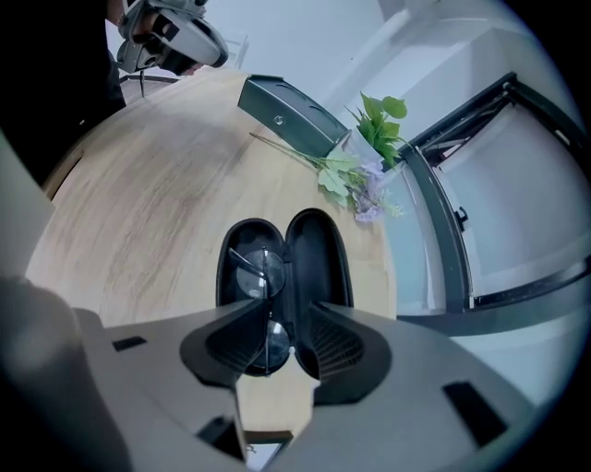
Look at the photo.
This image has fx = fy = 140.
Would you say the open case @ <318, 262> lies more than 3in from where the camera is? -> Yes
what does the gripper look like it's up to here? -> it seems to be putting a pair of glasses into their case or taking them out.
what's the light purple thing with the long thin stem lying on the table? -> a sprig of flowers
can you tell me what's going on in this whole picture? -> it's a fisheye view from a gripper over a light wood table, with a pair of glasses in an open black case right by the jaws. behind that there's a dark box, a small green plant and some purple flowers. there's a dark-framed window on the right and another grey device at the top left.
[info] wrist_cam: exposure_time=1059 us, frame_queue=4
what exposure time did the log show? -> the log shows an exposure time of 1059 us.
